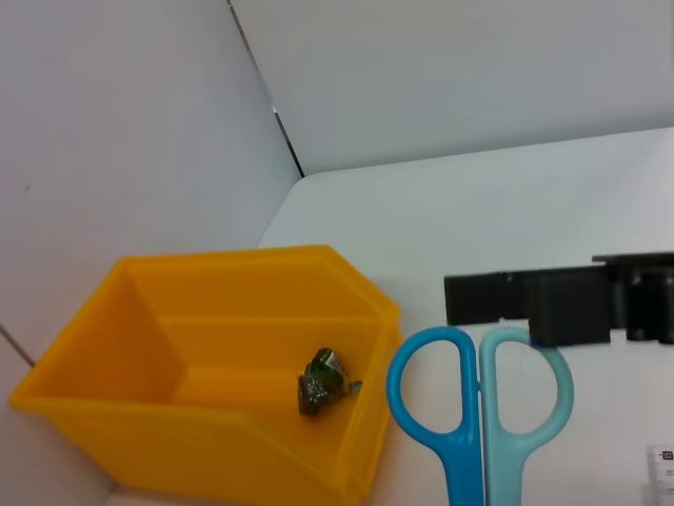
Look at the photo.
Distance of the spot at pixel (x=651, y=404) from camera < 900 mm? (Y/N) Y
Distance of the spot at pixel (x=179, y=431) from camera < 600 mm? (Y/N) Y
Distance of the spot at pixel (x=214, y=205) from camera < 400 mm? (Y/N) N
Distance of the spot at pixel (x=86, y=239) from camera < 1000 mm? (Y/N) Y
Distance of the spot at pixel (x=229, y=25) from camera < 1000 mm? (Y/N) Y
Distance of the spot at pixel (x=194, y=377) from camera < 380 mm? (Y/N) N
